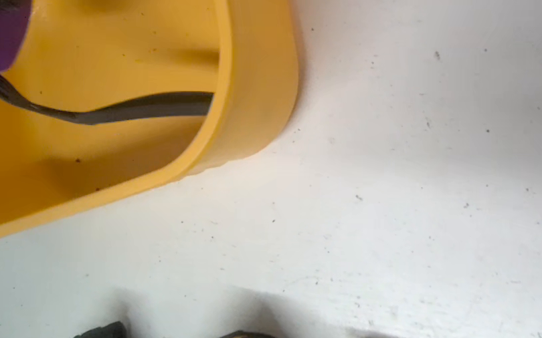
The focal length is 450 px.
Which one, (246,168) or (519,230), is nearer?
(519,230)

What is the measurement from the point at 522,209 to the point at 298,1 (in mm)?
145

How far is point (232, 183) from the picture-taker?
0.26m

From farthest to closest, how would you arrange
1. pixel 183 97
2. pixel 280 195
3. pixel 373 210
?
1. pixel 183 97
2. pixel 280 195
3. pixel 373 210

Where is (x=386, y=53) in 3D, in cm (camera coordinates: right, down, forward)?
(5.5, -5.1, 20.3)

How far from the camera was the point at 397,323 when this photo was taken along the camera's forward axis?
20.7 cm

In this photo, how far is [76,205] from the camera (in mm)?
227

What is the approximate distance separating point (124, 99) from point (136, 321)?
129mm

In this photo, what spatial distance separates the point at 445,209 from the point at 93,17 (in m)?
0.25

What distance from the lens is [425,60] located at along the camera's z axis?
0.630ft

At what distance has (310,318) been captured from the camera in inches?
9.28

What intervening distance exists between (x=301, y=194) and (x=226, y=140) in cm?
6.0

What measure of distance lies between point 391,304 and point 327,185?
6.2 cm

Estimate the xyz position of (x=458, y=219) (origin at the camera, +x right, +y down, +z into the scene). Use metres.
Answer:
(0.083, 0.021, 0.186)

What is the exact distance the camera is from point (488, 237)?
17.9cm

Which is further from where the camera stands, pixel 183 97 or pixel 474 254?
pixel 183 97

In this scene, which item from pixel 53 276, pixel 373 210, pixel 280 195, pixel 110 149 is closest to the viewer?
pixel 373 210

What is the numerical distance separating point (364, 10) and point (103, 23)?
7.19 inches

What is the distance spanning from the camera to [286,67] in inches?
8.24

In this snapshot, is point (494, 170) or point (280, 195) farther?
point (280, 195)

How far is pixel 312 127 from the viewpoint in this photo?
0.23m

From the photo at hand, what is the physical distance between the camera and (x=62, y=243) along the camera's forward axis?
0.35 metres

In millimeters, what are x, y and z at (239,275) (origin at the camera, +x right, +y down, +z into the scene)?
(-14, 54, 262)
